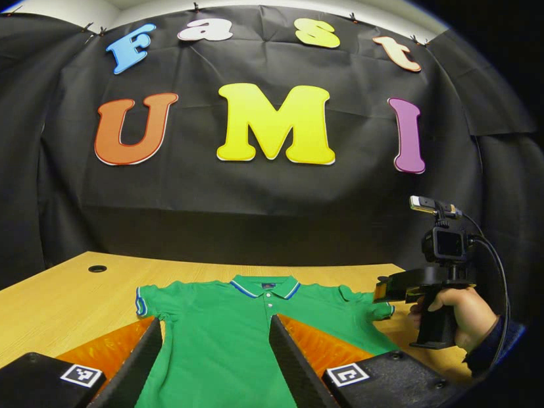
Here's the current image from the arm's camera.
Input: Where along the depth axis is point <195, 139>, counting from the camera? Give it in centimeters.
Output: 57.0 centimeters, roughly.
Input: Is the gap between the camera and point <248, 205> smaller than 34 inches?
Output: Yep
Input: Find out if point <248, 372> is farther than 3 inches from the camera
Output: Yep
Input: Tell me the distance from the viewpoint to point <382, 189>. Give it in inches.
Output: Maybe 26.3 inches.
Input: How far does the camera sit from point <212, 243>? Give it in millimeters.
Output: 586 millimeters.
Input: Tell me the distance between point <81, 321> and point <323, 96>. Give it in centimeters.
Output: Approximately 93.8 centimeters.
